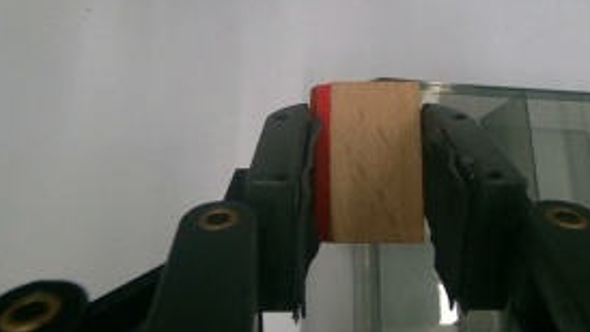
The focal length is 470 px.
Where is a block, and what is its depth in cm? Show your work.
Position in the image: (369, 149)
Opposite edges: (366, 82), (370, 241)
Size in the image = √((370 − 366)² + (241 − 82)²) = 159 px
Physical size ≈ 3.0 cm
Distance = focal length × physical size / size in the image = 470 × 3.0 / 159 = 8.9 cm
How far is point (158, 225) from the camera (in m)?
0.186
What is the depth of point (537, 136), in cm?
22.8
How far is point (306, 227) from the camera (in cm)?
7.8
